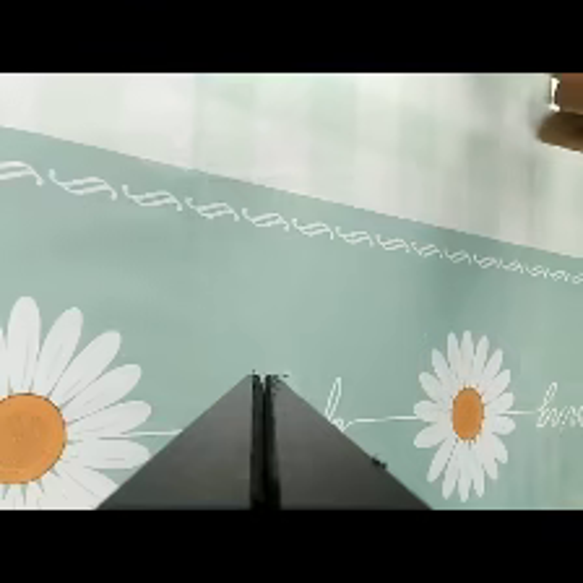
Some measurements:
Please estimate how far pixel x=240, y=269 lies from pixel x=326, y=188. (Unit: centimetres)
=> 8.1cm.
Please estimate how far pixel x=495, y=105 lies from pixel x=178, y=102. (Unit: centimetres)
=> 28.3cm.
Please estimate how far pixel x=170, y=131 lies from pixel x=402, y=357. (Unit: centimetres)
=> 20.8cm.
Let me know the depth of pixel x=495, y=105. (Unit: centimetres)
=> 48.5cm.
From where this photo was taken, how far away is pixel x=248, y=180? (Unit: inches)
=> 13.5in.
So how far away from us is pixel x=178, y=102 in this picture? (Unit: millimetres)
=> 316mm.
